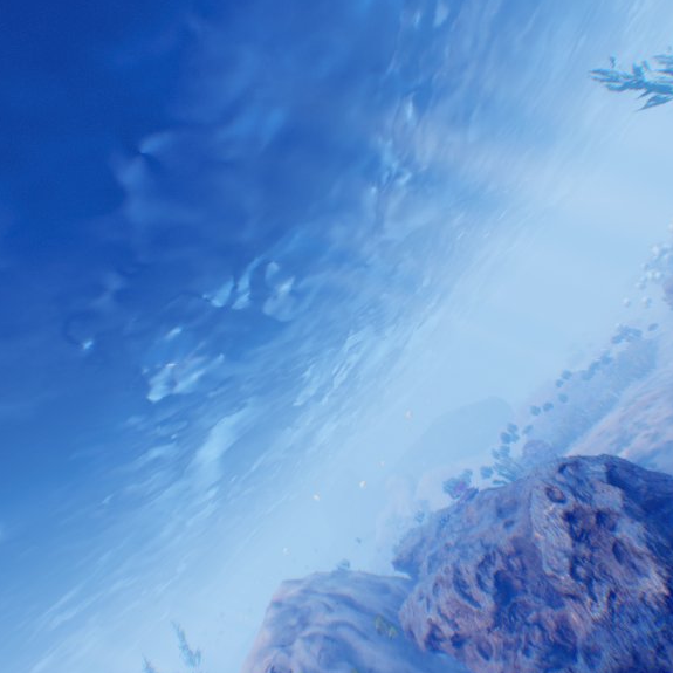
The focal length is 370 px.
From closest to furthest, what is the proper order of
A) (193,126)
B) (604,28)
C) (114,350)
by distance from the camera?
(193,126)
(114,350)
(604,28)

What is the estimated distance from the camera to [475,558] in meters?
7.04

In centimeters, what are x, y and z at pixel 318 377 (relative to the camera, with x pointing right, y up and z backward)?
(-116, -263, -2421)

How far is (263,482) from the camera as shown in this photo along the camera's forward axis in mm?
31482

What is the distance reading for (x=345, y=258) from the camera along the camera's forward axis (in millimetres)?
16354

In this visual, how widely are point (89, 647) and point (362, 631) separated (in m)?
28.4

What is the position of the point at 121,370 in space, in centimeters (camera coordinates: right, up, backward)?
(-625, -98, -1074)

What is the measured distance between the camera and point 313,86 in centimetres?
923

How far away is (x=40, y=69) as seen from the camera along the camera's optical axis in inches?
214

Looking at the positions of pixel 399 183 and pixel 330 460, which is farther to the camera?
pixel 330 460

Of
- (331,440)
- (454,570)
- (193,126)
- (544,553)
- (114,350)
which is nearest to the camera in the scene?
(544,553)

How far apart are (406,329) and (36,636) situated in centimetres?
2999

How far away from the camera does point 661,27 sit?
3037 centimetres

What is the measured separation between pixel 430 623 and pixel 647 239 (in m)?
88.1

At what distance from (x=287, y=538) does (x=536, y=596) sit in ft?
254

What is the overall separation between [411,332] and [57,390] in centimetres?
2984

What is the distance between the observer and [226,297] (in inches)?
477

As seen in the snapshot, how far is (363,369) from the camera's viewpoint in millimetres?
31269

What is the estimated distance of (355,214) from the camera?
1461 cm

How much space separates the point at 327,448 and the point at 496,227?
93.9 ft

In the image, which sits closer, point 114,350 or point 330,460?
point 114,350

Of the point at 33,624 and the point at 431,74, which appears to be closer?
the point at 431,74

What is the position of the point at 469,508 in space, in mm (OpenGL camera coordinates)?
(2994, -3866, -8553)
